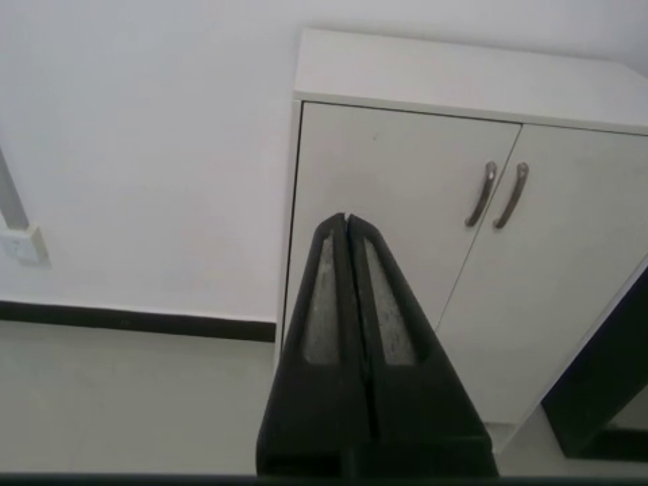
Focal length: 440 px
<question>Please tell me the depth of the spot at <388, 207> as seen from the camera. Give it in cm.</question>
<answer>49.5</answer>
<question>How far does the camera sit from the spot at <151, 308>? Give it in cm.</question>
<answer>96.1</answer>
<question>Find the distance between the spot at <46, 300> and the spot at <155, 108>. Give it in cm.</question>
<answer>55.0</answer>
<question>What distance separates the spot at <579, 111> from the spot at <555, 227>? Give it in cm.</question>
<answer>13.4</answer>
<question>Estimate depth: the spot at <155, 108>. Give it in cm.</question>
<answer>68.2</answer>
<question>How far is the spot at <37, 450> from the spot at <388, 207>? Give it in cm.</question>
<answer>78.5</answer>
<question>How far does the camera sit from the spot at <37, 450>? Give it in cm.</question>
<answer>78.5</answer>
